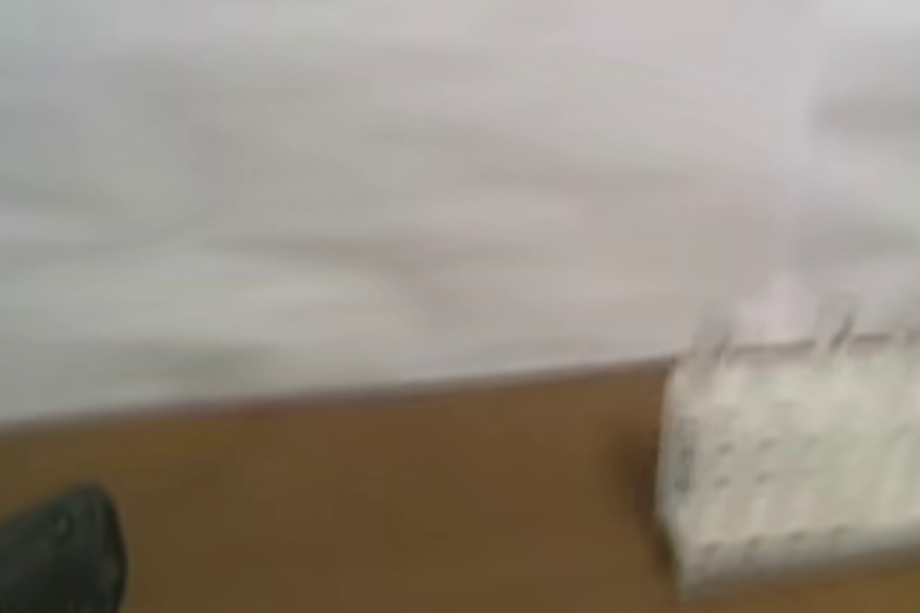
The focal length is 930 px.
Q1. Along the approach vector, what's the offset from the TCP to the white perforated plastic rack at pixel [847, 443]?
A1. 10.7in

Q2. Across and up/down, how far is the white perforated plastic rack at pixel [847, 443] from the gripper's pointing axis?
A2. right 4.9in; down 8.6in

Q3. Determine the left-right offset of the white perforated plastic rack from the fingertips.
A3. right 4.9in

